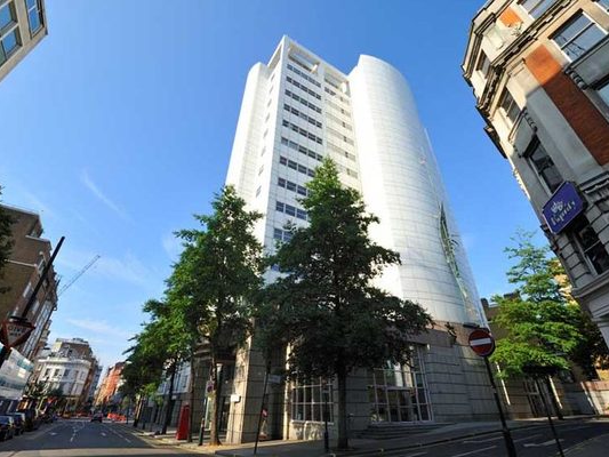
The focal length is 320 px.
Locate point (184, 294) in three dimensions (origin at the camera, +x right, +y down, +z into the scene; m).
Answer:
(-8.15, 4.45, 21.87)

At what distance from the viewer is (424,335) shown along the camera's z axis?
27.9 metres

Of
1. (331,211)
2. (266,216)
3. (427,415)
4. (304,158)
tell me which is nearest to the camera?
(331,211)

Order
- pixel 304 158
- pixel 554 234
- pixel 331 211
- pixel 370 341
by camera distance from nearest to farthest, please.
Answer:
pixel 554 234 → pixel 370 341 → pixel 331 211 → pixel 304 158

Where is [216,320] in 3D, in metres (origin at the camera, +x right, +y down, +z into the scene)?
(-6.29, 6.56, 22.99)

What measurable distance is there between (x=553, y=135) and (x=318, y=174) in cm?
1323

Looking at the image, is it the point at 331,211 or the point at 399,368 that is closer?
the point at 331,211

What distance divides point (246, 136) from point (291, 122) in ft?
26.2

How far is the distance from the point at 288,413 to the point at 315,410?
3.48 meters

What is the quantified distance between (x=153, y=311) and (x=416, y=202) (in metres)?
32.8

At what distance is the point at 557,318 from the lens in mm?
26622

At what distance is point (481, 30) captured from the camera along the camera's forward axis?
15681mm

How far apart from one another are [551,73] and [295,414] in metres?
25.9

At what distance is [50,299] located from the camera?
2409 inches

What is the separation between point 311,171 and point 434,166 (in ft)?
72.5

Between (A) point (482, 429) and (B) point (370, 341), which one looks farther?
(A) point (482, 429)

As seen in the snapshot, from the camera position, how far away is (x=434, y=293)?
113 feet

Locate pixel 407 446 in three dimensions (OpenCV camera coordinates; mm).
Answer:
(5074, 10746, 15779)

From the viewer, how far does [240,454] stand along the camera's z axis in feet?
52.7

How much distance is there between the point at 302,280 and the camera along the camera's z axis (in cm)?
1827

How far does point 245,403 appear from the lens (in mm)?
23214

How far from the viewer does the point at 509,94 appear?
14.6 meters

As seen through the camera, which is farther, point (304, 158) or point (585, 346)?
point (304, 158)
